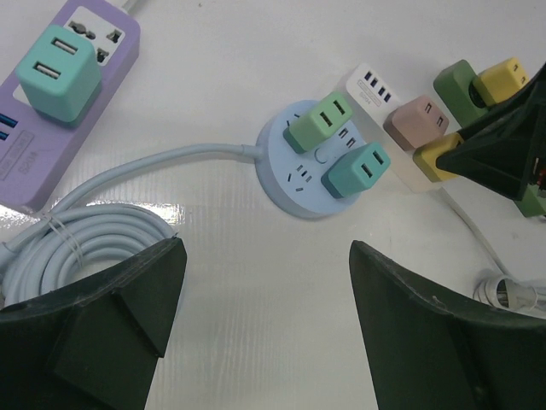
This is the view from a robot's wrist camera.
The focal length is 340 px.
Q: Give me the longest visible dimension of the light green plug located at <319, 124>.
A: 6 cm.
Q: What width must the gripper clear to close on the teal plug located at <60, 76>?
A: Looks like 4 cm.
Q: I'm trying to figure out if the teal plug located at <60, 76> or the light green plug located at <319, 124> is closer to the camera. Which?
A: the teal plug
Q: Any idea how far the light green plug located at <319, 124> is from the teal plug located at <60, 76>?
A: It comes to 17 cm.
